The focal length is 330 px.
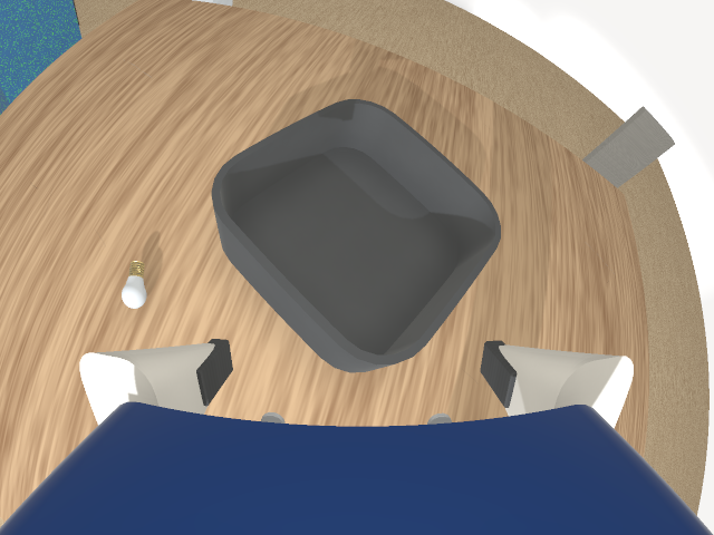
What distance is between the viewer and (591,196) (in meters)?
0.50

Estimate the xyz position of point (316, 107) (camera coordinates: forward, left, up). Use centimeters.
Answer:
(38.0, 5.1, 20.2)

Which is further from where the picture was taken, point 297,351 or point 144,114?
point 144,114

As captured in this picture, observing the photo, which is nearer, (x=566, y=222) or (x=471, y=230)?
(x=471, y=230)

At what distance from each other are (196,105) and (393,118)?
239 millimetres

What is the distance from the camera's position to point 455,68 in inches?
91.56

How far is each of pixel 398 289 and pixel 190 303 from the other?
191 mm

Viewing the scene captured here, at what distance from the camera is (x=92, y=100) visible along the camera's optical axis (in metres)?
0.30

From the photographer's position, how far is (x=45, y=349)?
19.6 centimetres

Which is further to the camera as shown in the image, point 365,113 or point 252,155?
point 365,113

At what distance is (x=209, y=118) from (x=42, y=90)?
0.32 m

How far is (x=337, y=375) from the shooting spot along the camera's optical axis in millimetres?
268

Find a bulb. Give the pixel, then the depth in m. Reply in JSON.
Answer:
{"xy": [135, 287], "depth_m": 0.227}

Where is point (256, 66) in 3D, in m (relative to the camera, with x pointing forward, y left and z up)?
(0.387, 0.141, 0.282)

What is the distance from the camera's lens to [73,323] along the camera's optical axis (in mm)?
214

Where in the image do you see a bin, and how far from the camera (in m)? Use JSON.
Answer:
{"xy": [355, 232], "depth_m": 0.322}

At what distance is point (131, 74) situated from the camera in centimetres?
32.9

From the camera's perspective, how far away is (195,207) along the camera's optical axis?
0.947 ft

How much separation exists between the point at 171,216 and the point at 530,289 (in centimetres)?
40.7
